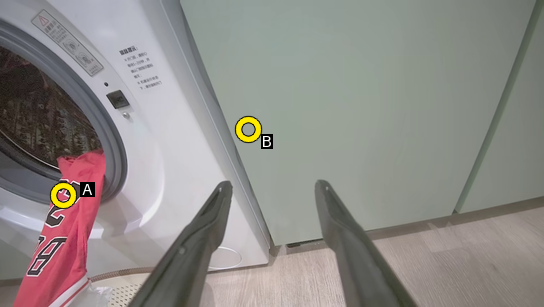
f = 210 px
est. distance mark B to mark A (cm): 36.1
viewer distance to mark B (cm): 32.1
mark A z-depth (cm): 36.3
